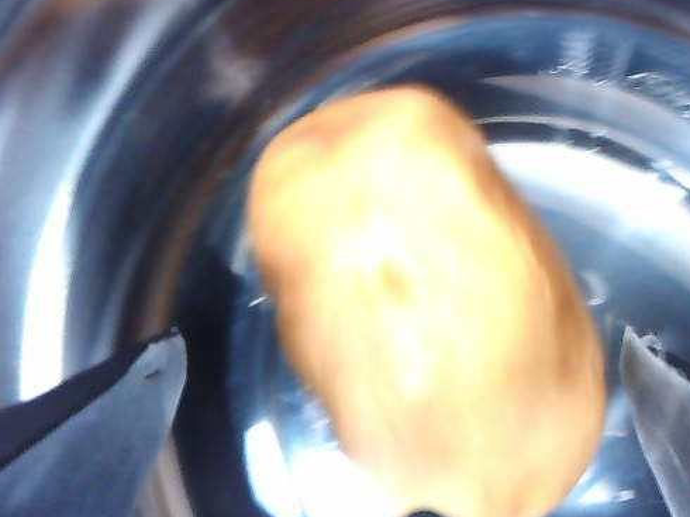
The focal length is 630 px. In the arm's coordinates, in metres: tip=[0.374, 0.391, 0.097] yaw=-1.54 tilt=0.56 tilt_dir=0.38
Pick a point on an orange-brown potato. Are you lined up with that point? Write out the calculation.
Orange-brown potato: at (420, 313)
Going straight down, the gripper lands at: (416, 347)
Offset right in the image ≈ 0.010 m
Offset up in the image ≈ 0.006 m
Image right, in the arm's axes = (cos(yaw), sin(yaw)) = (cos(-1.54), sin(-1.54)) = (0.031, -1.000)
Image up, in the arm's axes = (-sin(yaw), cos(yaw)) = (1.000, 0.031)
Move = offset right * image right + offset up * image up = 0.010 * (0.031, -1.000) + 0.006 * (1.000, 0.031) = (0.006, -0.010) m
Target = tip + move = (0.374, 0.391) + (0.006, -0.010) = (0.380, 0.381) m
Distance to move = sqrt(0.006^2 + (-0.010)^2) = 0.012 m
Lined up (within 0.02 m)? 0.012 < 0.02, so yes
